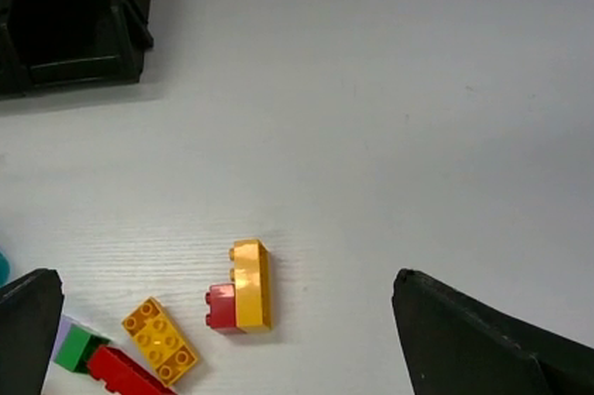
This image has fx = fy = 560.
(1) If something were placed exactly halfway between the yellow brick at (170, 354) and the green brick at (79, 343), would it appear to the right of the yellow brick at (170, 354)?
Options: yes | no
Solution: no
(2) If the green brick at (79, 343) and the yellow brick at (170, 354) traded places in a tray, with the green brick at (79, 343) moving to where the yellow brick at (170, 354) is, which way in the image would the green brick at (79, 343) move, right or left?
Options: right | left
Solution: right
